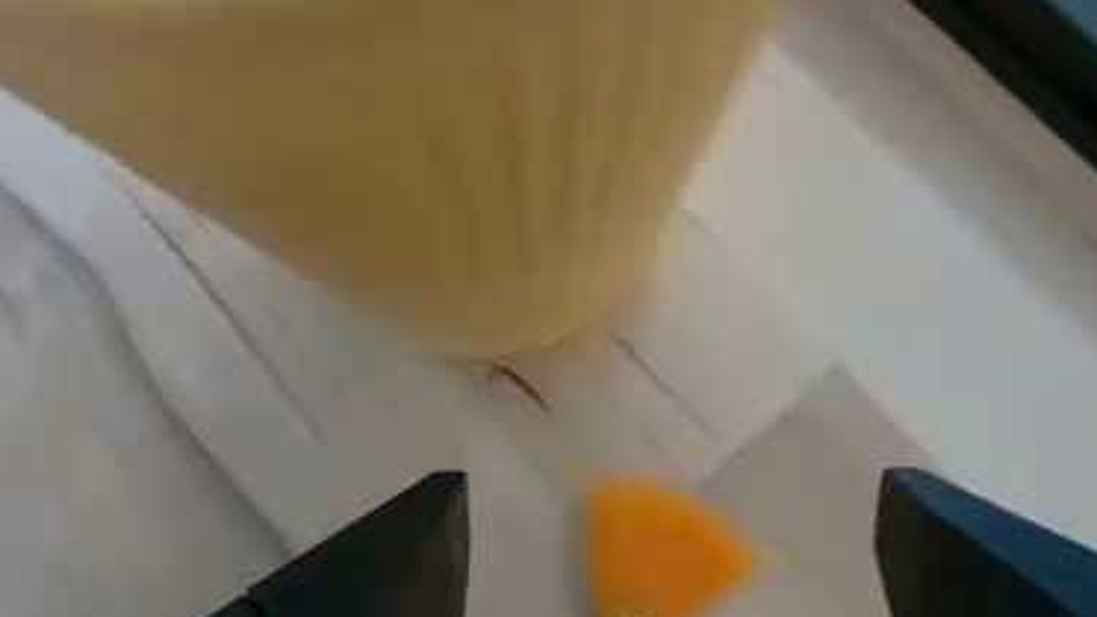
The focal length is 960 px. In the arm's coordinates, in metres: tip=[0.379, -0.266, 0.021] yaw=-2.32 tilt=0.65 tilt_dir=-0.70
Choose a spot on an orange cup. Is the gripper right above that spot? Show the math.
Orange cup: pixel (317, 69)
Spot straight below the gripper: (687, 540)
Offset right in the picture ≈ -0.024 m
Offset up in the picture ≈ 0.015 m
Picture right, in the arm's axes = (cos(yaw), sin(yaw)) = (cos(-2.32), sin(-2.32)) = (-0.681, -0.732)
Picture up, in the arm's axes = (-sin(yaw), cos(yaw)) = (0.732, -0.681)
Move = offset right · picture right + offset up · picture up = -0.024 · (-0.681, -0.732) + 0.015 · (0.732, -0.681) = (0.027, 0.007) m
New position = tip + move = (0.379, -0.266) + (0.027, 0.007) = (0.406, -0.259) m
Distance to move = √(0.027² + 0.007²) = 0.028 m
Lined up (within 0.02 m)? 0.028 ≥ 0.02, so no
